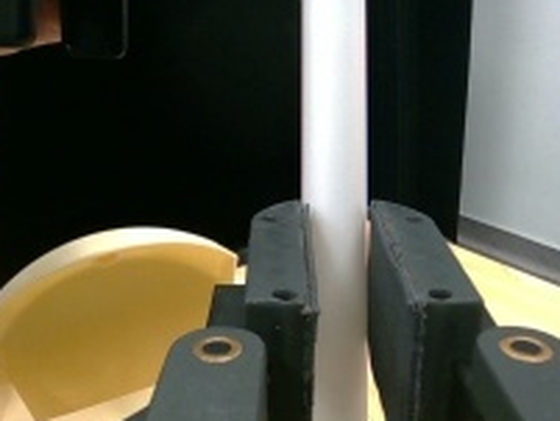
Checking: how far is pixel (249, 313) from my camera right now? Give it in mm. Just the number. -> 75
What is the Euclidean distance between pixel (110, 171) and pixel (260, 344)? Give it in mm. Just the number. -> 1321
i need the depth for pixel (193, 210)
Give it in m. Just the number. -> 1.47
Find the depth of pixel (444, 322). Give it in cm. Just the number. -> 7
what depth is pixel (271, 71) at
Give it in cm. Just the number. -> 149
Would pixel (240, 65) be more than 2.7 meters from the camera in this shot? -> No
